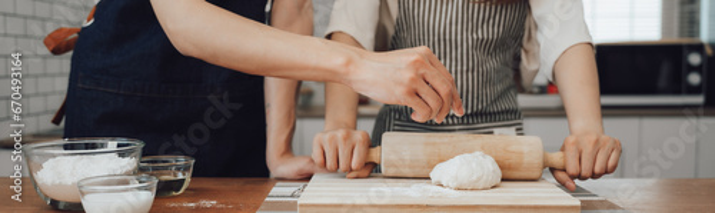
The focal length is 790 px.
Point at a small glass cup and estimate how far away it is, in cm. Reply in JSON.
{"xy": [168, 173], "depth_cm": 142.4}
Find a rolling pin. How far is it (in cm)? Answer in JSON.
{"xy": [455, 145], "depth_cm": 151.4}
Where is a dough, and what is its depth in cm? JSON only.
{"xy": [468, 172], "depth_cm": 135.5}
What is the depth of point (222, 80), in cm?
175.4
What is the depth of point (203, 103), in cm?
172.6
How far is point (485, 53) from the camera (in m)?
1.847
